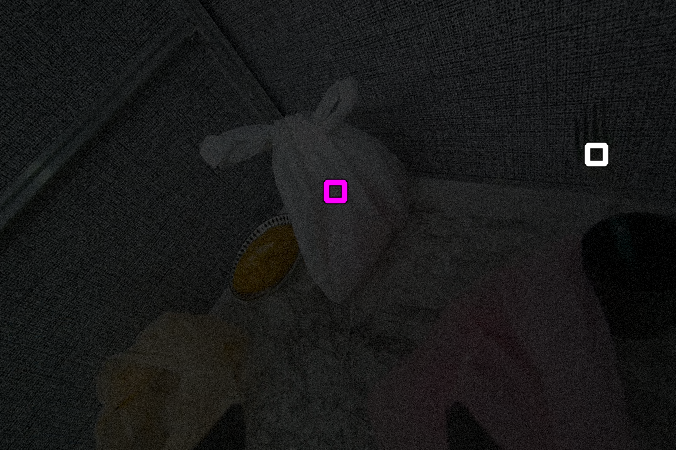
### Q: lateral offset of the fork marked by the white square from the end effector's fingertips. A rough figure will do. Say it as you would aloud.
right twenty-three centimetres

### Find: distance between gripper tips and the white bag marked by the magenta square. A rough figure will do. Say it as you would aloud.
thirty-eight centimetres

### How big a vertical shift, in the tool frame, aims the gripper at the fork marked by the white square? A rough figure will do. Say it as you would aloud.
up four centimetres

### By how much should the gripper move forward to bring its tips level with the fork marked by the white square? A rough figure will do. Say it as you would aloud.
twenty-two centimetres

